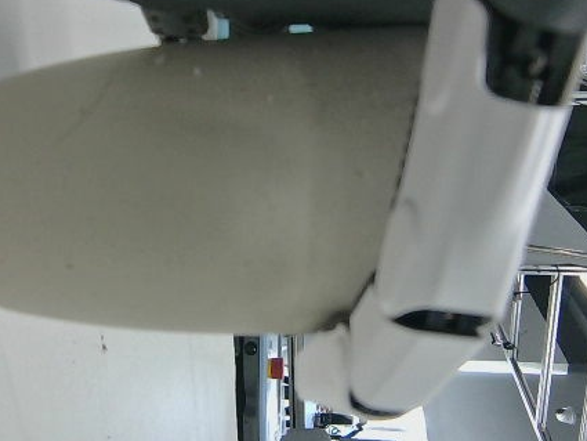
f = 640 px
<question>distance between the spot at pixel 479,90 and the spot at pixel 188,162?
[1] 2.9 cm
[2] 6.0 cm</question>
<answer>2</answer>
<question>Give me the depth of the spot at pixel 479,90.
[1] 9.6 cm
[2] 5.4 cm
[3] 3.0 cm</question>
<answer>1</answer>
<question>What distance separates the spot at pixel 188,162 from the camera?
[1] 8.1 cm
[2] 5.1 cm
[3] 13.0 cm</question>
<answer>3</answer>
<question>i need the depth for the spot at pixel 65,264
[1] 8.7 cm
[2] 20.7 cm
[3] 31.8 cm
[4] 13.4 cm</question>
<answer>4</answer>
<question>Tell me how far into the scene the spot at pixel 212,241 sits, measured from the camera.
[1] 13.1 cm
[2] 7.8 cm
[3] 21.9 cm
[4] 4.6 cm</question>
<answer>1</answer>
<question>Camera-to-spot at pixel 111,148 range?
[1] 6.2 cm
[2] 13.2 cm
[3] 9.0 cm</question>
<answer>2</answer>
<question>What is the Euclidean distance between the spot at pixel 65,264 and the spot at pixel 271,152?
[1] 5.0 cm
[2] 7.0 cm</question>
<answer>1</answer>
<question>how far between the spot at pixel 111,148 and the spot at pixel 212,241
[1] 1.6 cm
[2] 2.9 cm
[3] 0.5 cm
[4] 0.9 cm</question>
<answer>2</answer>
